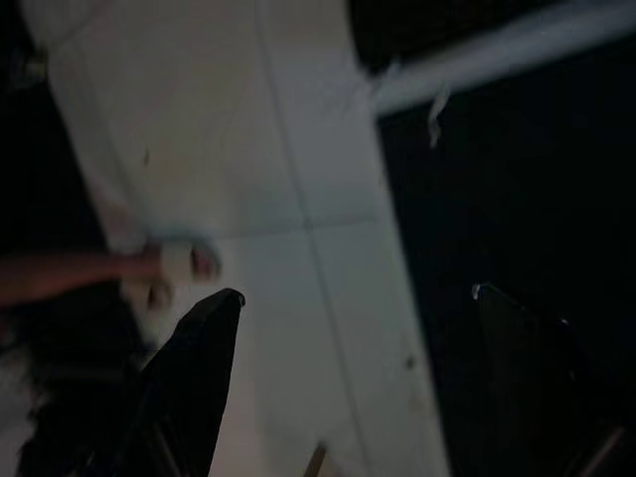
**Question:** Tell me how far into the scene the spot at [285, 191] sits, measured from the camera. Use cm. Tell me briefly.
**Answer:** The depth of the spot at [285, 191] is 80.4 cm.

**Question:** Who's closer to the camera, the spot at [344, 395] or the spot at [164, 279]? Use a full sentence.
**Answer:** In the comparison between the spot at [344, 395] and the spot at [164, 279], the closer to the camera is the spot at [344, 395].

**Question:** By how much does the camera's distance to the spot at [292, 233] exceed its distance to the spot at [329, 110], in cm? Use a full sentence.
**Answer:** The spot at [292, 233] is farther from the camera than the spot at [329, 110] by 13.2 cm.

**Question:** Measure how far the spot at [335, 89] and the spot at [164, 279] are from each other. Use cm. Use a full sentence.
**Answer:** A string stretched from the spot at [335, 89] to the spot at [164, 279] would measure 69.0 cm.

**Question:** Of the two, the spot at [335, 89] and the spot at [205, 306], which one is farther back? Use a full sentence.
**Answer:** For the spot at [335, 89] versus the spot at [205, 306], the deeper object is the spot at [335, 89].

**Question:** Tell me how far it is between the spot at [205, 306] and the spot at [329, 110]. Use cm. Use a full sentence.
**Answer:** distance from the spot at [205, 306] to the spot at [329, 110] is roughly 64.6 cm

